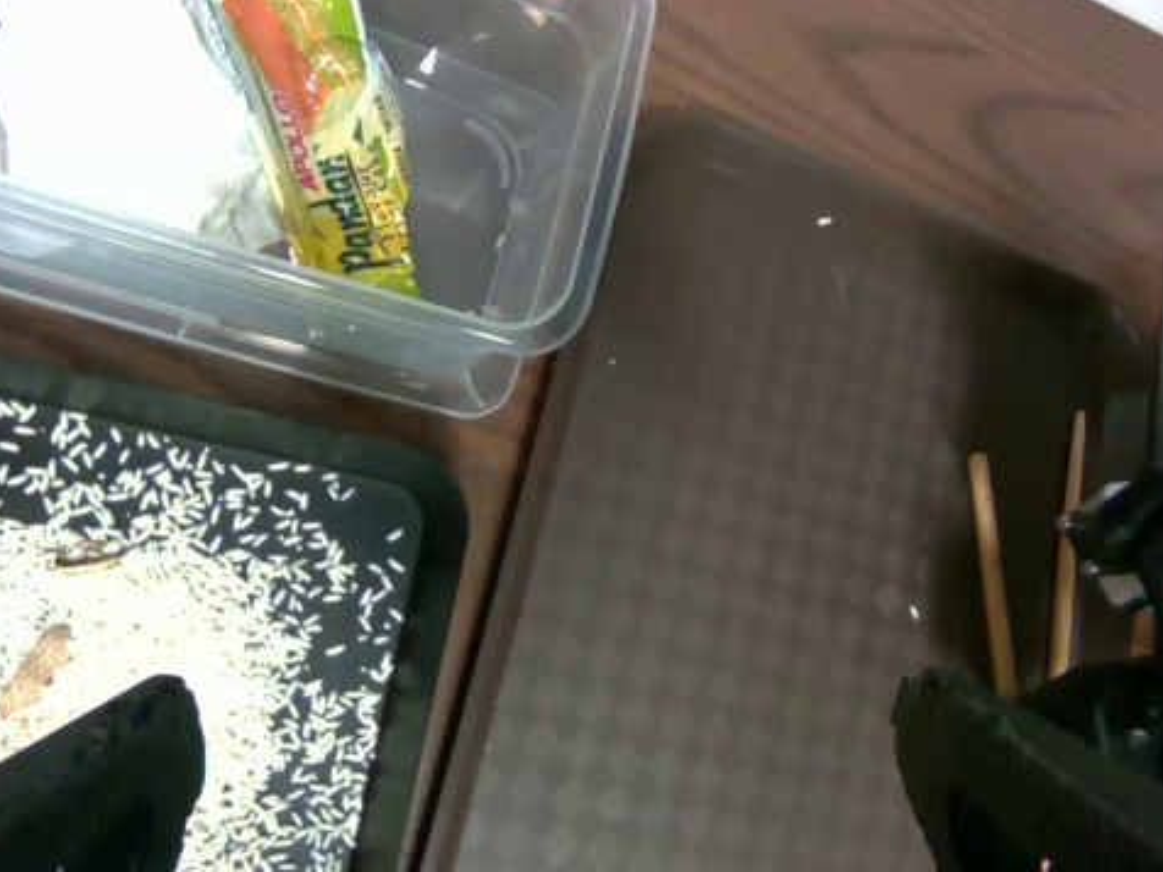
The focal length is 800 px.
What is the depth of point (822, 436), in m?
0.35
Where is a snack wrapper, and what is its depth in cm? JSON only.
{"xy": [284, 40], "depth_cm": 25.6}
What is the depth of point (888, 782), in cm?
33.8
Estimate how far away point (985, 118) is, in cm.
40.7
